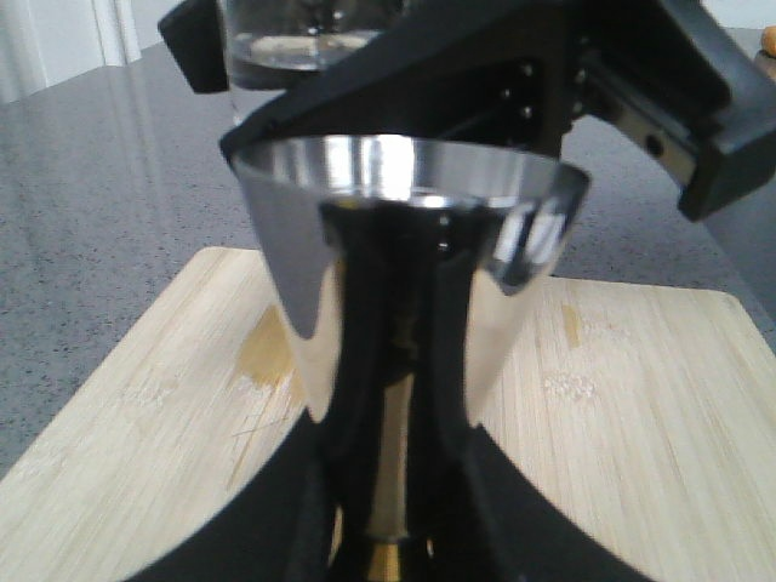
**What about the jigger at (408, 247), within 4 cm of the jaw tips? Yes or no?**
No

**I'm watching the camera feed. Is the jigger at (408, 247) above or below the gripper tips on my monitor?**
Above

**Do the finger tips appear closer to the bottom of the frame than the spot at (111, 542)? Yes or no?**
No

